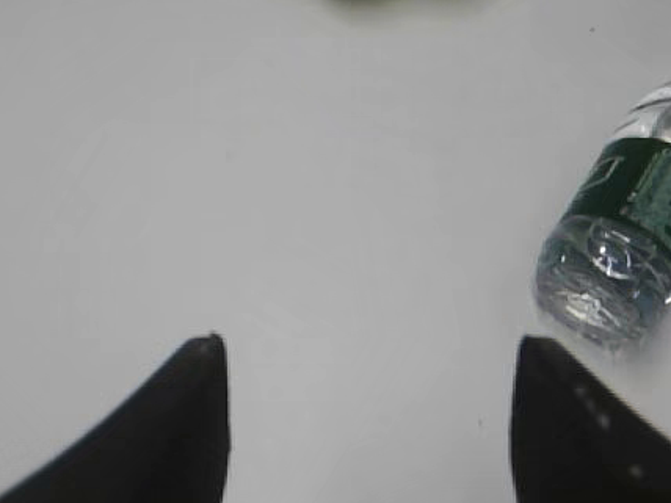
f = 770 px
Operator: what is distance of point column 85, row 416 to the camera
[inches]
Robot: 14.3 in
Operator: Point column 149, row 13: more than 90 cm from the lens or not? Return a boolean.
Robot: False
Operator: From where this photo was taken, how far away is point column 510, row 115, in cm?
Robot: 44.2 cm
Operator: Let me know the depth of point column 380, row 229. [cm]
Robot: 40.6 cm
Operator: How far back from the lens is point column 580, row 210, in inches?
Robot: 13.9 in
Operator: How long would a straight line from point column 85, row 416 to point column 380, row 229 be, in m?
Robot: 0.167 m
